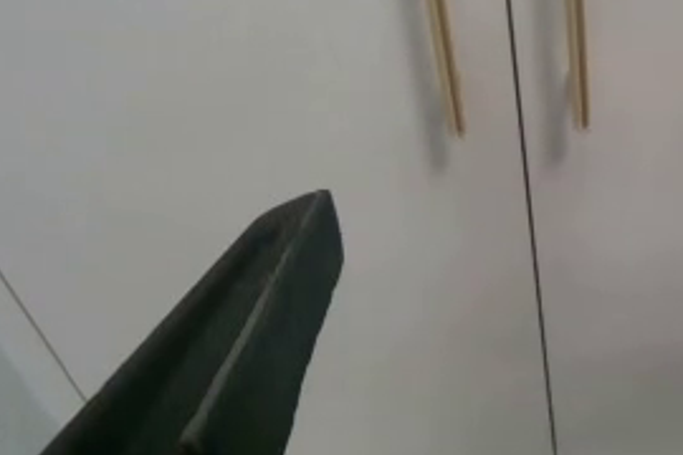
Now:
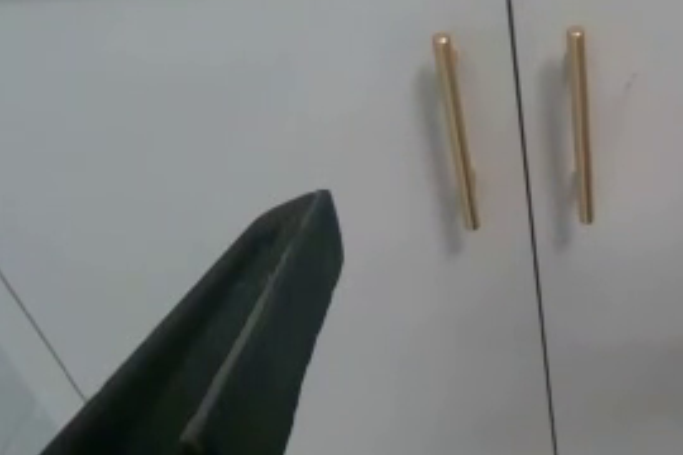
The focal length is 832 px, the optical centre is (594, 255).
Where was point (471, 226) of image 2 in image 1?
[456, 131]
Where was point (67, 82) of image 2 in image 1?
out of view
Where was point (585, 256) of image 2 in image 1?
[580, 173]
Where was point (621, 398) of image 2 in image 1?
[620, 339]
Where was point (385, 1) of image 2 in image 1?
out of view
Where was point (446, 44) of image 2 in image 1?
out of view
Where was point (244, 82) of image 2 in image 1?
out of view
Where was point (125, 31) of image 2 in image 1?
out of view
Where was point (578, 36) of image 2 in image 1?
out of view
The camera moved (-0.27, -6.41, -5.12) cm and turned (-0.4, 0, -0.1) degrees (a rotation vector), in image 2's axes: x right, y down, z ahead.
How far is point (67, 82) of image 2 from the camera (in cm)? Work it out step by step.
Match in image 1: out of view, so can't triangulate
Depth ≈ 50.8 cm
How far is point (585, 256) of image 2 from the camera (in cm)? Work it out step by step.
Match in image 1: (580, 173)
Lens distortion: small
Corrected for the turn = (580, 173) rotated by (0.4, 0, 0.1) degrees = (580, 167)
Disparity in y = 167 - 256 = -89 px
Pixels from centre = 167 - 255 = -88 px
Depth = (focal length * move down - pixels from centre * move ahead) / disparity = (832 * (-6.41) - (-88) * (-5.12)) / (-89) = (-5333.12 - 450.56) / (-89) = -5783.68 / (-89) = 65.0 cm
